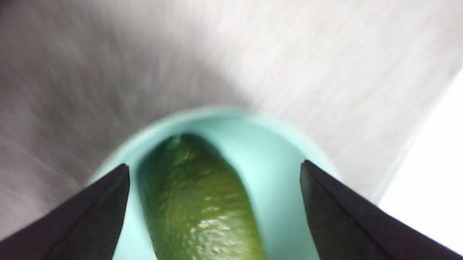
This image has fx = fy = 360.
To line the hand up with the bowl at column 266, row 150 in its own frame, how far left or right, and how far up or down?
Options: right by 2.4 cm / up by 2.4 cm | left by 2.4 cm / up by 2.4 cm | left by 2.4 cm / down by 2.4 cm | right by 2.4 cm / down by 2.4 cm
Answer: right by 2.4 cm / down by 2.4 cm
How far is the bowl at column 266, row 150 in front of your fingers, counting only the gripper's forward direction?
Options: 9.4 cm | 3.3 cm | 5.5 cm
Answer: 5.5 cm
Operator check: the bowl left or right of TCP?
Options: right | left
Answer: right
